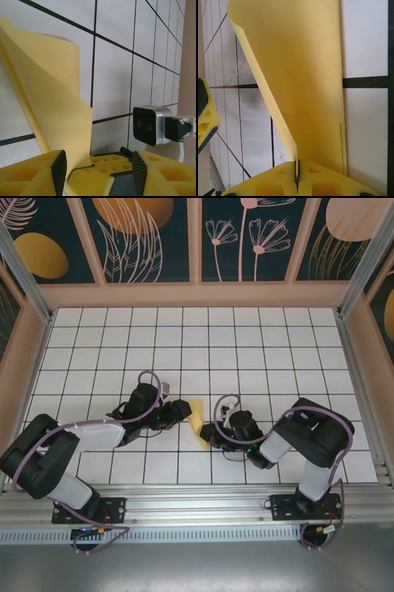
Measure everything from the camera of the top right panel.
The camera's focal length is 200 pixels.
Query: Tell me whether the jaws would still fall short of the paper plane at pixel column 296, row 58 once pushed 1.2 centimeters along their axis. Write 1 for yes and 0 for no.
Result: 1
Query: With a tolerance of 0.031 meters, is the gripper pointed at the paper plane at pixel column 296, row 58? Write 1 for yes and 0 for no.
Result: 0
